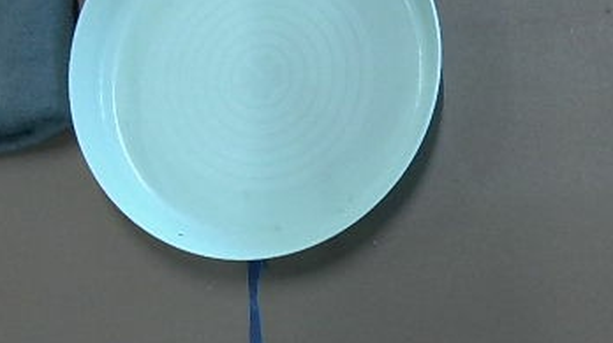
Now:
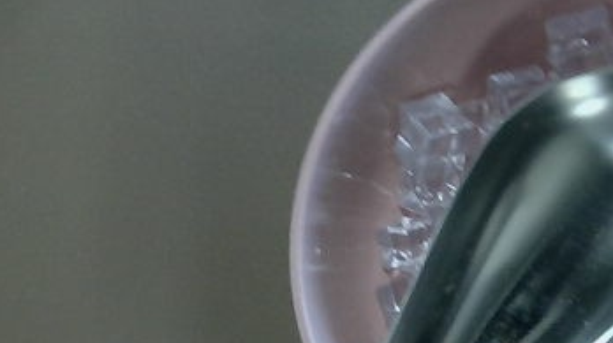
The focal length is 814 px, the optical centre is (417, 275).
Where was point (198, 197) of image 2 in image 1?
out of view
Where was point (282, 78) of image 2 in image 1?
out of view
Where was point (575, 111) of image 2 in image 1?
out of view
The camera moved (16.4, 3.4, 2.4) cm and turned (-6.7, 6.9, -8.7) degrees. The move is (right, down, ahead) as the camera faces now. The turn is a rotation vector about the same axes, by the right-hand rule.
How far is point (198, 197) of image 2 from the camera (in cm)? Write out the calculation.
Same point in image 1: out of view, so can't triangulate
Estimated depth: about 35.7 cm
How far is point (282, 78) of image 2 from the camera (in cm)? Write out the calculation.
Same point in image 1: out of view, so can't triangulate
Estimated depth: about 35.4 cm
